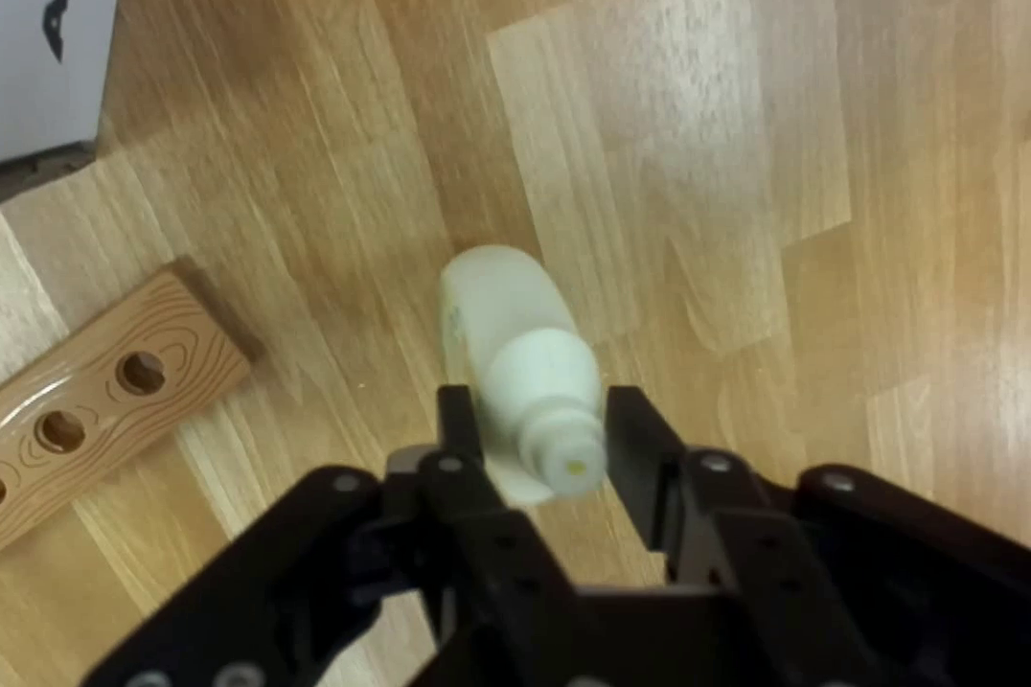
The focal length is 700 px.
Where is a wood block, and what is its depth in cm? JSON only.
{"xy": [100, 402], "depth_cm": 20.4}
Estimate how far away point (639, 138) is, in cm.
21.3
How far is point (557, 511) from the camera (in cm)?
25.4
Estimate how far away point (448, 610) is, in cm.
10.5
